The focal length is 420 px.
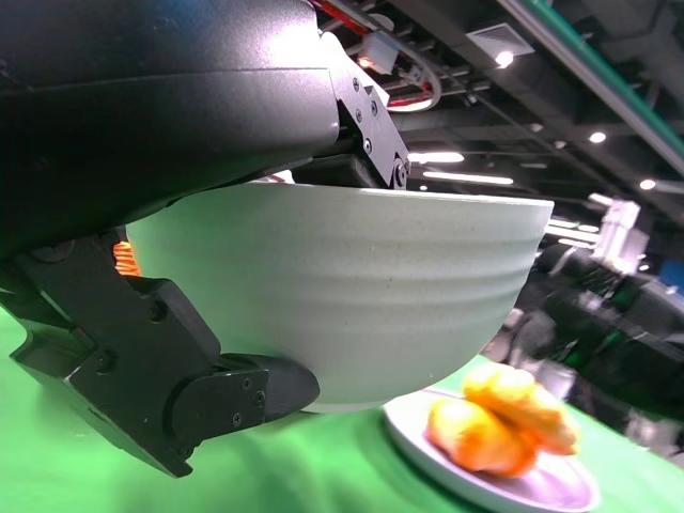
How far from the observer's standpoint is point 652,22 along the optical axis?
3224mm

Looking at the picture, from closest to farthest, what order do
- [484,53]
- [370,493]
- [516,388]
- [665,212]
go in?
1. [370,493]
2. [516,388]
3. [484,53]
4. [665,212]

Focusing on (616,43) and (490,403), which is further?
(616,43)

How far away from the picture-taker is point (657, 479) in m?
0.514

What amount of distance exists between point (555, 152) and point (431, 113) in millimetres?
1713

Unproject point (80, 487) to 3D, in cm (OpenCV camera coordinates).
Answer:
(-14.2, 12.2, 21.8)

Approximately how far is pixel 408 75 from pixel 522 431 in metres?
5.350

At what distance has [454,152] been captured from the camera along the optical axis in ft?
20.333

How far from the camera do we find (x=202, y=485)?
250 mm

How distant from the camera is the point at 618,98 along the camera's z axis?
392.3 centimetres

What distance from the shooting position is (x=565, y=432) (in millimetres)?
348

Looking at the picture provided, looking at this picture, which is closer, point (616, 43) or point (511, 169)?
point (616, 43)

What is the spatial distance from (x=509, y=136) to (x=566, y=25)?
2.189 m

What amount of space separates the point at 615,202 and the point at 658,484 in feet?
7.776

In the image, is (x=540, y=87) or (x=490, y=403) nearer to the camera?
(x=490, y=403)

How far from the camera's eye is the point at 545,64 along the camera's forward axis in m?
4.244

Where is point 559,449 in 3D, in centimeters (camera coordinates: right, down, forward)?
(18.0, 16.5, 35.5)

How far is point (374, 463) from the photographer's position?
13.31 inches

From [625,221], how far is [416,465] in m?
2.597

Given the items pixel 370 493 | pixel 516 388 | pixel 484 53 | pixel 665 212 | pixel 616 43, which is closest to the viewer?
pixel 370 493

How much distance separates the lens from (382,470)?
1.085ft

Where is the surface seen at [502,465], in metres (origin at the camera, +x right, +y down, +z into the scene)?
(0.131, 0.178, 0.354)

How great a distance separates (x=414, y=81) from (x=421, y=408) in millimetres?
5322
